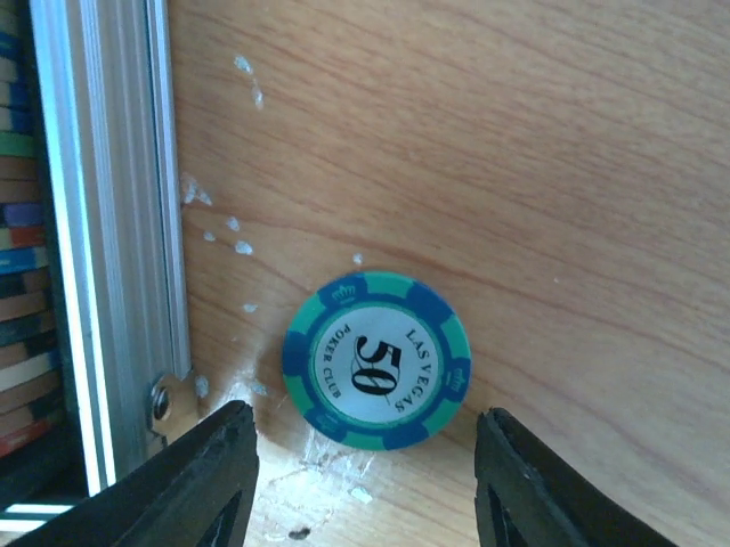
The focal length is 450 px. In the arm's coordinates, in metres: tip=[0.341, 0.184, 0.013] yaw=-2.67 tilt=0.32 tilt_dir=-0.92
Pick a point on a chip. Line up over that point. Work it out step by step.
Chip: pixel (376, 359)
Spot straight below the gripper: (371, 420)
Gap right in the picture ≈ 0.001 m
Gap up in the picture ≈ 0.014 m
Picture right, in the arm's axes = (cos(yaw), sin(yaw)) = (cos(-2.67), sin(-2.67)) = (-0.891, -0.454)
Picture up, in the arm's axes = (-sin(yaw), cos(yaw)) = (0.454, -0.891)
Move = gap right * picture right + gap up * picture up = 0.001 * (-0.891, -0.454) + 0.014 * (0.454, -0.891) = (0.005, -0.013) m
Target = tip + move = (0.341, 0.184) + (0.005, -0.013) = (0.346, 0.171) m
Length of the move = sqrt(0.005^2 + (-0.013)^2) = 0.014 m
Lined up before moving (within 0.02 m)? 0.014 < 0.02, so yes
